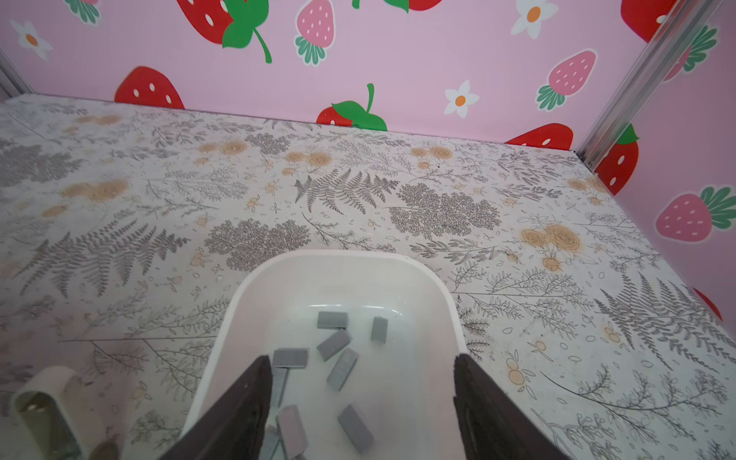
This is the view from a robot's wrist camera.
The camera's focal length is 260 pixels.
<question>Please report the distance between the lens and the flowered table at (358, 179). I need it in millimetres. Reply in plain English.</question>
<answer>From the lens, the flowered table at (358, 179) is about 397 millimetres away.</answer>
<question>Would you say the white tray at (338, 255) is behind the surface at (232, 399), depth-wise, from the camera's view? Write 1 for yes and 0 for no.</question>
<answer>1</answer>
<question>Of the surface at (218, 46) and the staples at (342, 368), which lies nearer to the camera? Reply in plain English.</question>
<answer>When the surface at (218, 46) and the staples at (342, 368) are compared by distance to the camera, the closer is the staples at (342, 368).</answer>
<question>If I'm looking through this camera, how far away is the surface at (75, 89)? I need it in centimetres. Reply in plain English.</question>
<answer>From where the picture was taken, the surface at (75, 89) is about 55.1 centimetres away.</answer>
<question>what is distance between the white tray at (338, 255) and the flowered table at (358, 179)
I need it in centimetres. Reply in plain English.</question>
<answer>In the real scene, the white tray at (338, 255) and the flowered table at (358, 179) are separated by 20.0 centimetres, point to point.</answer>
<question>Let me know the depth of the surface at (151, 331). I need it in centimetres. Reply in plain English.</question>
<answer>Looking through the camera, the surface at (151, 331) is about 23.1 centimetres away.</answer>
